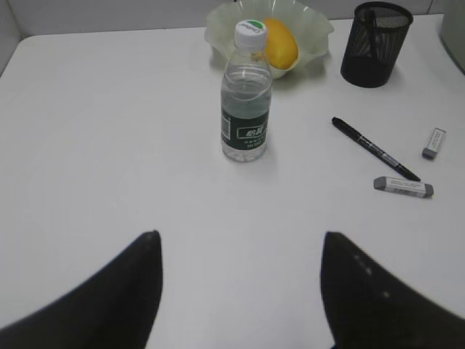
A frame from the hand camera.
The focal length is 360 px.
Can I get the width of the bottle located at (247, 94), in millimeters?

55 millimeters

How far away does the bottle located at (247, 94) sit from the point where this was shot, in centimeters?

38.3 centimeters

